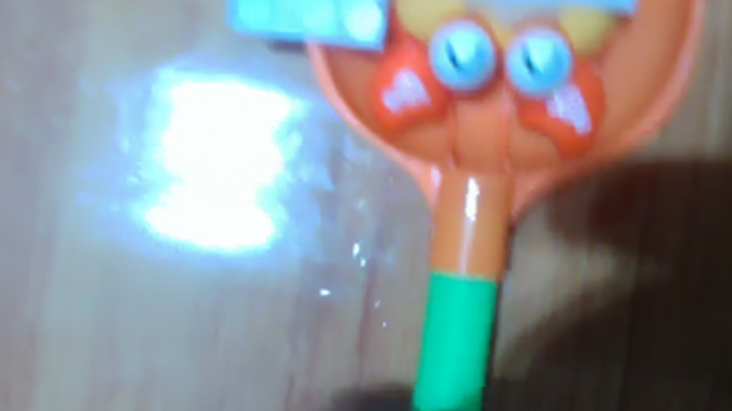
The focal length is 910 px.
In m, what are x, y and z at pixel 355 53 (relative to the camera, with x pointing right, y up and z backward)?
(-0.003, 0.042, -0.255)

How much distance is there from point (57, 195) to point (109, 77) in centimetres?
4.1

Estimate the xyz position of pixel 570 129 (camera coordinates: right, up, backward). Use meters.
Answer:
(0.054, 0.020, -0.251)

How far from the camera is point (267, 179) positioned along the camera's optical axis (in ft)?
0.92

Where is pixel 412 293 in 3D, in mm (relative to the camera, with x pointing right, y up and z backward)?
(14, -27, -283)

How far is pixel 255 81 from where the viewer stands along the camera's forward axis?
0.28 metres

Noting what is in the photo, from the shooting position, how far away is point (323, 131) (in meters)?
0.28

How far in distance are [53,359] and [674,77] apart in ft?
0.67

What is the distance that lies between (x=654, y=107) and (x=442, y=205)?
0.199ft

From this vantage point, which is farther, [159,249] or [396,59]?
[159,249]

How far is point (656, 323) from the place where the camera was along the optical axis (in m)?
0.28

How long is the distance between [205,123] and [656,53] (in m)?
0.13

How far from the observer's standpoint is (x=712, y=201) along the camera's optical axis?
280 mm

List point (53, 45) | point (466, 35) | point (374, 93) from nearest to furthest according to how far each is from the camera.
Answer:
point (466, 35), point (374, 93), point (53, 45)

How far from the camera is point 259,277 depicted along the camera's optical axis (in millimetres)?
283

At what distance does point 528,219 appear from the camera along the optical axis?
28.1 cm

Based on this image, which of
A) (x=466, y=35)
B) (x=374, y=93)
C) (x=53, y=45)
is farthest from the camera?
(x=53, y=45)

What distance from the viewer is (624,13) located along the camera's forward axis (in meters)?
0.24

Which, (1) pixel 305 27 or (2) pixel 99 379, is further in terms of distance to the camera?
(2) pixel 99 379

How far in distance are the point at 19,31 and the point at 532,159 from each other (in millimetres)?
161

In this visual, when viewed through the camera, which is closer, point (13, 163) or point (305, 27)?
point (305, 27)

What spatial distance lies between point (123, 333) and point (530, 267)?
0.13 m

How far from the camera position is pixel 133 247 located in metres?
0.28
